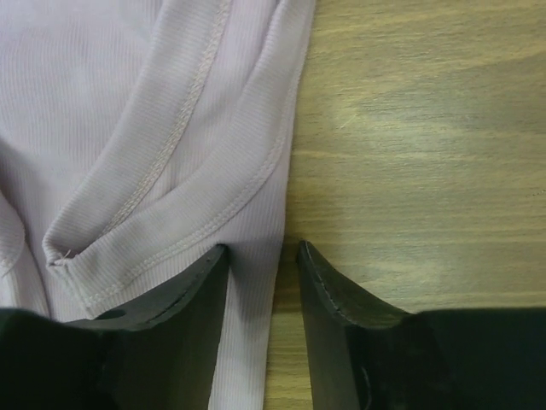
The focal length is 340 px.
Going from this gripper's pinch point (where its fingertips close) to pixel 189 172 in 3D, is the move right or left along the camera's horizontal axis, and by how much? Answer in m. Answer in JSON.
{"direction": "left", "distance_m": 0.032}

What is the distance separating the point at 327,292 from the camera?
8.9 cm

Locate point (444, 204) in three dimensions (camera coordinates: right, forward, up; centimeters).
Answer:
(7.3, 14.4, 0.1)

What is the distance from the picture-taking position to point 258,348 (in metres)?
0.16

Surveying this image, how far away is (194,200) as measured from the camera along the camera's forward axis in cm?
14.8

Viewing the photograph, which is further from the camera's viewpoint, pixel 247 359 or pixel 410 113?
pixel 247 359

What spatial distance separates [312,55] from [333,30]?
1.2 cm

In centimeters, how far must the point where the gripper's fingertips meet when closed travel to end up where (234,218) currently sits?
1.9

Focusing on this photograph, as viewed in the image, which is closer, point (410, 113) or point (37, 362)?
point (37, 362)

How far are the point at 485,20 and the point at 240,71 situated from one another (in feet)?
0.32

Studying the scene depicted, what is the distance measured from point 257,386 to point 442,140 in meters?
0.14

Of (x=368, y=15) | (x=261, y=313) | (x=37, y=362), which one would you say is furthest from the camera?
(x=261, y=313)

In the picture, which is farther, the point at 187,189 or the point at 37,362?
the point at 187,189

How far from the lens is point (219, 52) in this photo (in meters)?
0.14

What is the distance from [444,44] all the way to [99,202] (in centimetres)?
16.0

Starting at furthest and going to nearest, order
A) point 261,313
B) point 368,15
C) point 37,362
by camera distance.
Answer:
point 261,313, point 368,15, point 37,362

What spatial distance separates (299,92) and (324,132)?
0.02 metres

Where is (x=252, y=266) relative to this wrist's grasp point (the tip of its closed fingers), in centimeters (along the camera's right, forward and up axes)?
(-0.5, 0.2, -0.7)

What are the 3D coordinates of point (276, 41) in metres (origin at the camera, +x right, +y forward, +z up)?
(0.001, 0.133, 0.066)

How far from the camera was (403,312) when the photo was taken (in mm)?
75

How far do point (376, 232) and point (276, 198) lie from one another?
46 millimetres

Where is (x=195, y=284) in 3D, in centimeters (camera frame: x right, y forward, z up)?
(-2.2, 9.5, -2.2)

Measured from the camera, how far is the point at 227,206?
147mm

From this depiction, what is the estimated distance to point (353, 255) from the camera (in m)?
0.15

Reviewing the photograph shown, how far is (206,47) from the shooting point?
0.445 ft

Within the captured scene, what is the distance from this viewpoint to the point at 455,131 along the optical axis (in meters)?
0.14

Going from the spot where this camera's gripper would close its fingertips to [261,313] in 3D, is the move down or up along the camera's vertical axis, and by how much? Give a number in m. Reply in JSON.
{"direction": "down", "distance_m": 0.030}
